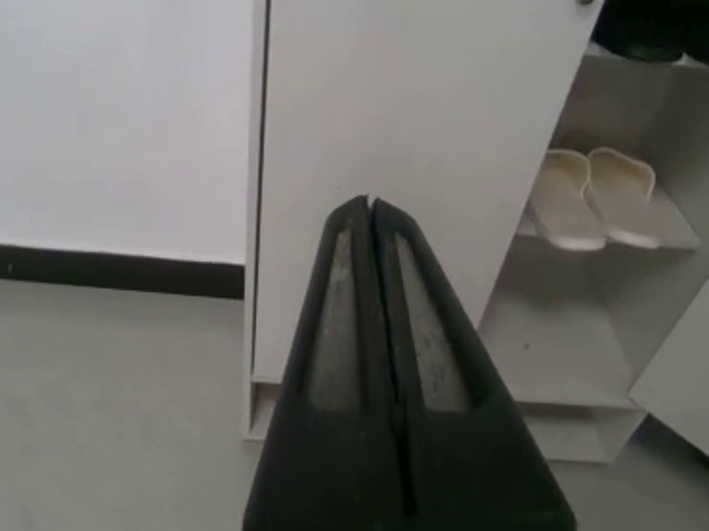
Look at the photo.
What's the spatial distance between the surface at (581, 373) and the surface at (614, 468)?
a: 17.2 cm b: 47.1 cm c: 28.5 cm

a

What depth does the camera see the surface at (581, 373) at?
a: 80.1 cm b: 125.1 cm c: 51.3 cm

a

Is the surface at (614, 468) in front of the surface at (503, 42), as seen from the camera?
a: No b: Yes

a

